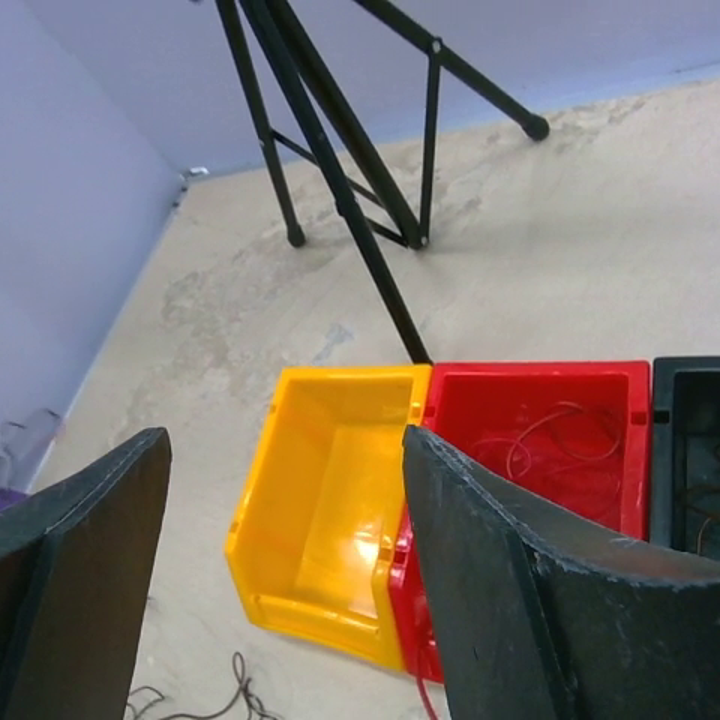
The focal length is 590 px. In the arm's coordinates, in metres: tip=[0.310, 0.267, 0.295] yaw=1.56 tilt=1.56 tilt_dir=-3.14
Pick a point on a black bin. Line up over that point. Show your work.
Black bin: at (704, 396)
Spot straight below the gripper: (556, 658)
Error right in the picture ≈ 0.115 m
Error up in the picture ≈ 0.099 m
Picture right, in the arm's axes = (cos(yaw), sin(yaw)) = (cos(1.56), sin(1.56)) = (0.011, 1.000)
Picture up, in the arm's axes = (-sin(yaw), cos(yaw)) = (-1.000, 0.011)
Move = error right × picture right + error up × picture up = 0.115 × (0.011, 1.000) + 0.099 × (-1.000, 0.011) = (-0.098, 0.116) m
Target = tip + move = (0.310, 0.267) + (-0.098, 0.116) = (0.212, 0.383) m
Length of the move = √((-0.098)² + 0.116²) = 0.152 m
Lined up before moving (within 0.02 m)? 0.152 ≥ 0.02, so no
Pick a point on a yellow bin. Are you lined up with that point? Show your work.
Yellow bin: at (314, 528)
Spot straight below the gripper: (556, 658)
Error right in the picture ≈ -0.150 m
Error up in the picture ≈ 0.108 m
Picture right, in the arm's axes = (cos(yaw), sin(yaw)) = (cos(1.56), sin(1.56)) = (0.011, 1.000)
Picture up, in the arm's axes = (-sin(yaw), cos(yaw)) = (-1.000, 0.011)
Move = error right × picture right + error up × picture up = -0.150 × (0.011, 1.000) + 0.108 × (-1.000, 0.011) = (-0.110, -0.149) m
Target = tip + move = (0.310, 0.267) + (-0.110, -0.149) = (0.200, 0.118) m
Length of the move = √((-0.110)² + (-0.149)²) = 0.185 m
Lined up (within 0.02 m)? 0.185 ≥ 0.02, so no
